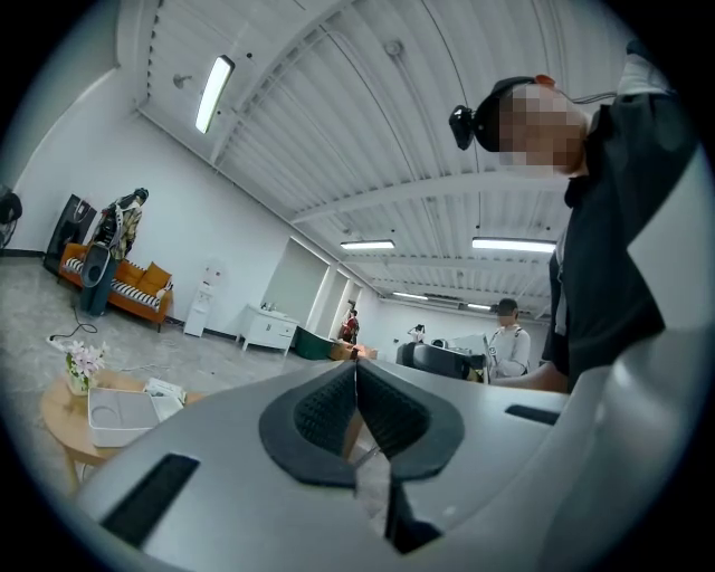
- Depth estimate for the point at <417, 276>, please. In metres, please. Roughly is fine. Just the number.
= 4.7
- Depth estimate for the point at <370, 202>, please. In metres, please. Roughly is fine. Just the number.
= 2.2
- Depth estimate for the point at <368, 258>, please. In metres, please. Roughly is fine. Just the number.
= 4.5
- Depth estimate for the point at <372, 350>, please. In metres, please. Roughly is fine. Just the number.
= 4.4
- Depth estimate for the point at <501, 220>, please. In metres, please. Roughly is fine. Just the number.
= 1.8
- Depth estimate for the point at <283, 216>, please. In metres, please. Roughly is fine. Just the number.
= 3.4
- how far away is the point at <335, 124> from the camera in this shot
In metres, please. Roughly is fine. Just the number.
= 1.4
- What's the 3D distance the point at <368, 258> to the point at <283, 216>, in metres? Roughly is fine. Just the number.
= 2.4
